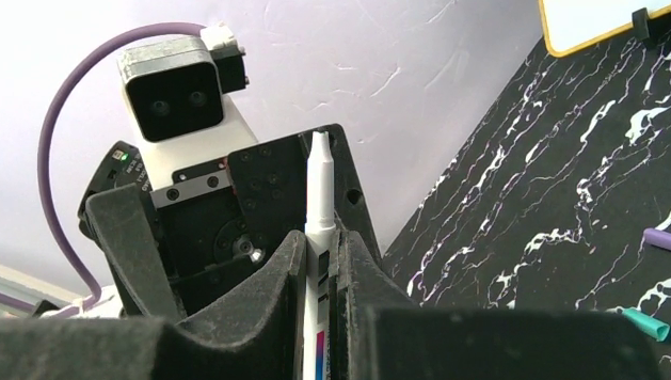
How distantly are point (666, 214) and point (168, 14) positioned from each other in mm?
589

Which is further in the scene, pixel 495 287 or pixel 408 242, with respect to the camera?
pixel 408 242

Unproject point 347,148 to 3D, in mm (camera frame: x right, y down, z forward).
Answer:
(6, -20, 232)

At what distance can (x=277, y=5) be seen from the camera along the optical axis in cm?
61.1

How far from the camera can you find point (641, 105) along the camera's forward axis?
434mm

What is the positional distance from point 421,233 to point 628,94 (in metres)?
0.314

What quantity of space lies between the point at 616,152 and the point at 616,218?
0.074m

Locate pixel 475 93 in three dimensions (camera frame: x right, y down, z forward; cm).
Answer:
(21.0, -14.5, 68.7)

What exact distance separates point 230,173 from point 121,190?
0.049 m

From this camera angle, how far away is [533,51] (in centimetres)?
64.0

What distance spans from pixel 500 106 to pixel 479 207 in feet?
0.539

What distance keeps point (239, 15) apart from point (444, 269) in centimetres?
42.2

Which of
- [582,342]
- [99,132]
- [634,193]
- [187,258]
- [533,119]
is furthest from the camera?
[99,132]

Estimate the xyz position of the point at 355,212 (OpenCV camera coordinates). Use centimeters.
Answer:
(1.0, 1.1, 21.9)

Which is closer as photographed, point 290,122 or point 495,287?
point 495,287

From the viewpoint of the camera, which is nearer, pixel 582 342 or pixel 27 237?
pixel 582 342

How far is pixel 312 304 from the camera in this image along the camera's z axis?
13.6 centimetres

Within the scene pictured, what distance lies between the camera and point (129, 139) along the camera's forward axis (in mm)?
642

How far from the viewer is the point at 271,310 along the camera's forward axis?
82mm

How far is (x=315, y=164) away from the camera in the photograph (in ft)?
0.469

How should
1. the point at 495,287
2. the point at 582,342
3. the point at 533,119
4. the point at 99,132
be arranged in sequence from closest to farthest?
1. the point at 582,342
2. the point at 495,287
3. the point at 533,119
4. the point at 99,132

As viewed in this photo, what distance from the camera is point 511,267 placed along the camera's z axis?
480 millimetres

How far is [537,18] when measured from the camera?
2.144 ft
